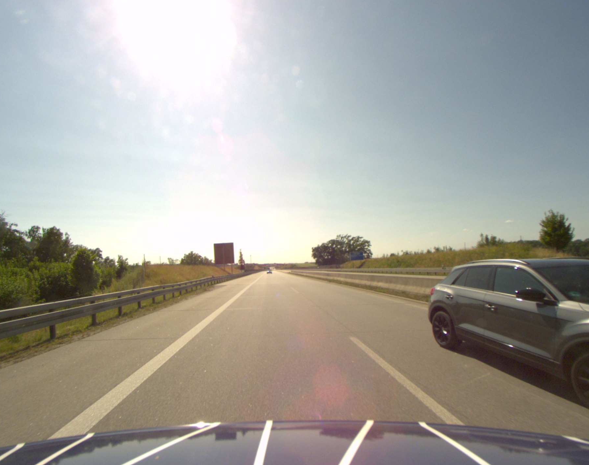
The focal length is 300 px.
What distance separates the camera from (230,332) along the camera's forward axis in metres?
7.51

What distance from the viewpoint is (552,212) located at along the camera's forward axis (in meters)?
35.5

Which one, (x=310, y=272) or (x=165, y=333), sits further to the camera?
(x=310, y=272)

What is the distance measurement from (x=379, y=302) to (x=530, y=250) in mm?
29664

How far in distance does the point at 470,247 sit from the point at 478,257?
5854mm

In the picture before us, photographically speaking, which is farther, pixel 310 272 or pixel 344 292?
pixel 310 272

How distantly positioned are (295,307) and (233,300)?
470 cm

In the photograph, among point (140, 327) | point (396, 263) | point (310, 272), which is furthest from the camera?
point (396, 263)

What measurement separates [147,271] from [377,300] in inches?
955

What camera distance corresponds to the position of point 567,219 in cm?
3498

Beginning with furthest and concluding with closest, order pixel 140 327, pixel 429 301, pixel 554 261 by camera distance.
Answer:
1. pixel 554 261
2. pixel 140 327
3. pixel 429 301

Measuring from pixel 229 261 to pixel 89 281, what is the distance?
54.9 metres

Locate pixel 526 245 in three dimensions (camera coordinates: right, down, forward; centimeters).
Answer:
(2470, 157, 3445)

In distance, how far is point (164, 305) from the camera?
1420cm

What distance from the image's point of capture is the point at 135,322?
9.32 meters

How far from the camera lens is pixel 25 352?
6093 millimetres

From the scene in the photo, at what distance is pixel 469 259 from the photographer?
39.8 meters

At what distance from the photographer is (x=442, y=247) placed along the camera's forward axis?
60056 millimetres

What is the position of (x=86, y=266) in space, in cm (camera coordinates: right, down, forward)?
(-1782, 281, 2380)

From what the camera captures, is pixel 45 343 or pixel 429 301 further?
pixel 45 343

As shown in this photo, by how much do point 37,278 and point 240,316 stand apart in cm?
4231

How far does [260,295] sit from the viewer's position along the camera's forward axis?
1802 cm

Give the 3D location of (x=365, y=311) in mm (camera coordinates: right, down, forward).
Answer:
(2537, 2928, 10886)
